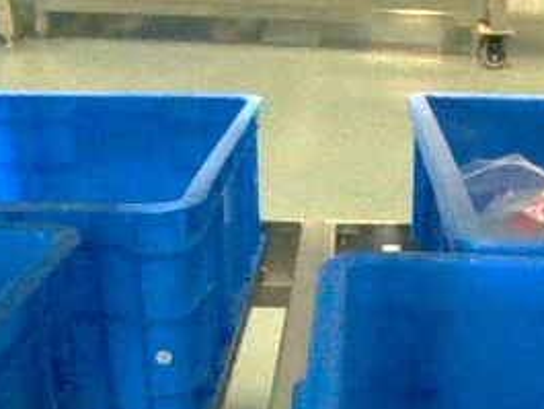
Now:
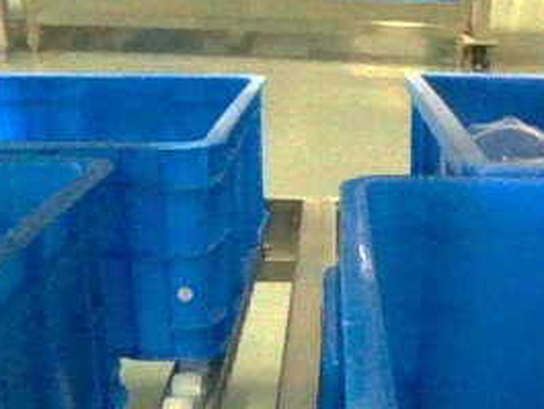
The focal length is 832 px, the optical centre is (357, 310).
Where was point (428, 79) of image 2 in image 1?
[431, 101]
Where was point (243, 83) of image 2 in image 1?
[239, 104]
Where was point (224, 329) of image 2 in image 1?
[207, 388]
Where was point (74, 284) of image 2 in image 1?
[34, 374]
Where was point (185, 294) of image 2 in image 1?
[164, 358]
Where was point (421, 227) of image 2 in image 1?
[408, 309]
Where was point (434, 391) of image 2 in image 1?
out of view
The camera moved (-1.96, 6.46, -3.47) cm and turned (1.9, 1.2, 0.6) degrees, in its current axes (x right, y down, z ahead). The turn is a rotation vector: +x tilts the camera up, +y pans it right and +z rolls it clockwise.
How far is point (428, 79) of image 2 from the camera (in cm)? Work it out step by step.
Same point in image 1: (431, 101)
Lens distortion: small
Corrected for the turn = (431, 101) rotated by (-1.9, -1.2, -0.6) degrees = (411, 130)
Parallax in y = 130 - 79 = 51 px
Pixels from centre = 130 - 310 = -180 px
Depth = (focal length × move down - pixels from centre × move ahead) / parallax = (832 × 6.46 - (-180) × (-3.47)) / 51 = (5374.72 - 624.6) / 51 = 4750.12 / 51 = 93.1 cm
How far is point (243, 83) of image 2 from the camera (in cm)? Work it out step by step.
Same point in image 1: (239, 104)
Lens distortion: small
Corrected for the turn = (239, 104) rotated by (-1.9, -1.2, -0.6) degrees = (220, 134)
Parallax in y = 134 - 83 = 51 px
Pixels from centre = 134 - 310 = -176 px
Depth = (focal length × move down - pixels from centre × move ahead) / parallax = (832 × 6.46 - (-176) × (-3.47)) / 51 = (5374.72 - 610.72) / 51 = 4764 / 51 = 93.4 cm
